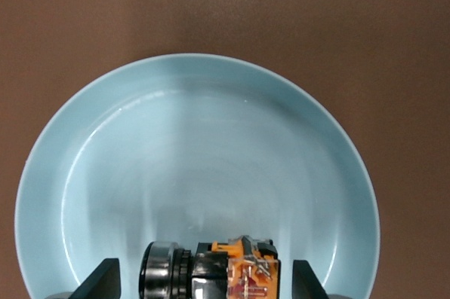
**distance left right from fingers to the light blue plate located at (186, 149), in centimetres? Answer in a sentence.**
Measured sideways from the fingers, the position of the light blue plate is 1.0 cm left.

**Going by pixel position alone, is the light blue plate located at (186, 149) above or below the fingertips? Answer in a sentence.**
The light blue plate located at (186, 149) appears above the fingertips in the picture.

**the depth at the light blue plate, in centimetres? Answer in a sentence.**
In camera coordinates, the light blue plate has a depth of 15.9 cm.

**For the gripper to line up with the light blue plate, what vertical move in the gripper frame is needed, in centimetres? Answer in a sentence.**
In the tool frame, the up-or-down offset from the tool line to the light blue plate is 7.1 cm up.

